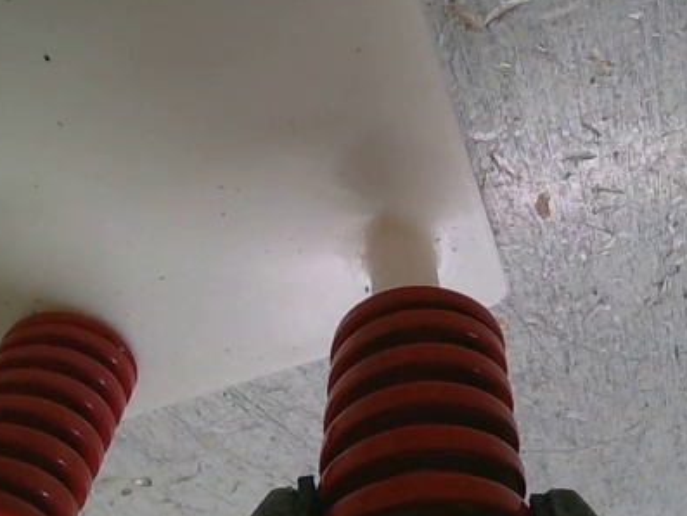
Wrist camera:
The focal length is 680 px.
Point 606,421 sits 7.4 inches from the camera.
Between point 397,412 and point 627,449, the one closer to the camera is point 397,412.
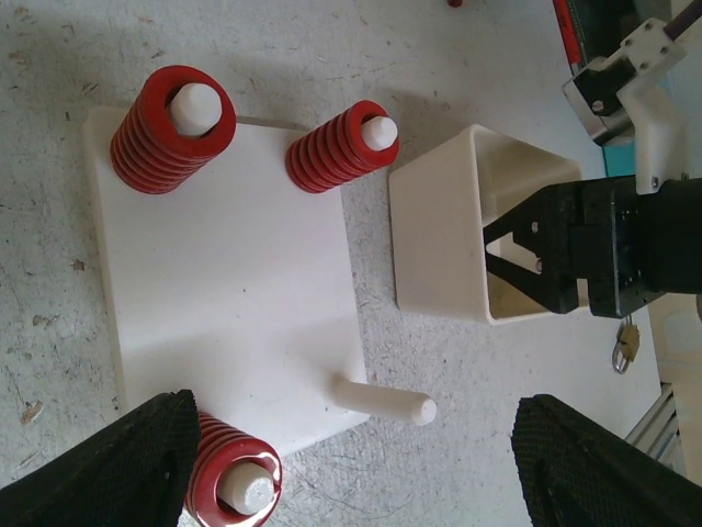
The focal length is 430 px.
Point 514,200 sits 13.0 inches from the camera.
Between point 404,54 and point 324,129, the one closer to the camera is point 324,129.
